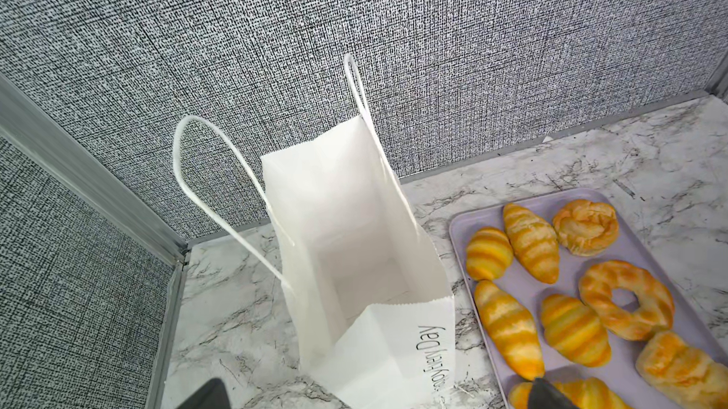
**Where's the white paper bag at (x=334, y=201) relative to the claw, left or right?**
Left

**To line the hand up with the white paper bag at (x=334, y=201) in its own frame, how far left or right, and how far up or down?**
44 mm to the left, 65 mm down

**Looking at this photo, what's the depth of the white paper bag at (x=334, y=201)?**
387 mm

